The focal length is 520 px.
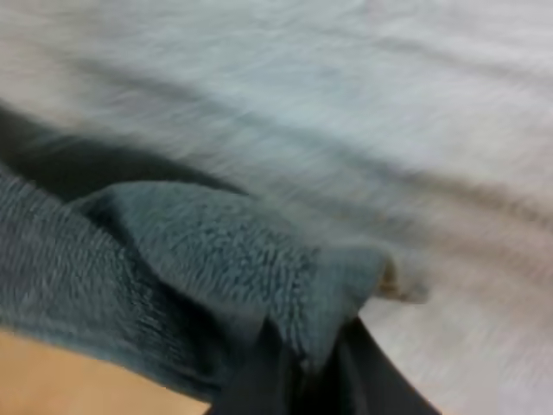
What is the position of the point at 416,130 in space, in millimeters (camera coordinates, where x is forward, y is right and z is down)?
(340, 86, -55)

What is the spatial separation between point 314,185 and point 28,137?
249mm

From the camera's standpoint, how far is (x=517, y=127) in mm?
323

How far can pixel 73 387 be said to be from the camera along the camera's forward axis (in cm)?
43.3

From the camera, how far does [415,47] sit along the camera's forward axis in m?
0.340

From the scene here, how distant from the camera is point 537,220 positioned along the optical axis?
0.323 metres

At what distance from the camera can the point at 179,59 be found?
15.50 inches

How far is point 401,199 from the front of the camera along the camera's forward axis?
0.346 metres

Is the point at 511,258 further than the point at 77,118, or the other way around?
the point at 77,118

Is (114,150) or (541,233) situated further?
(114,150)

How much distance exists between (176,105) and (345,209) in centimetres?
14.9

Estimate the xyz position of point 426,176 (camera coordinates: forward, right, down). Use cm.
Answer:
(34.0, 9.3, -2.5)

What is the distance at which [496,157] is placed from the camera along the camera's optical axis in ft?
1.073

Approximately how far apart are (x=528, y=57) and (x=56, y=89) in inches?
13.70

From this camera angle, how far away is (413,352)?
1.155 feet

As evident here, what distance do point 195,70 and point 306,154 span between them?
106mm
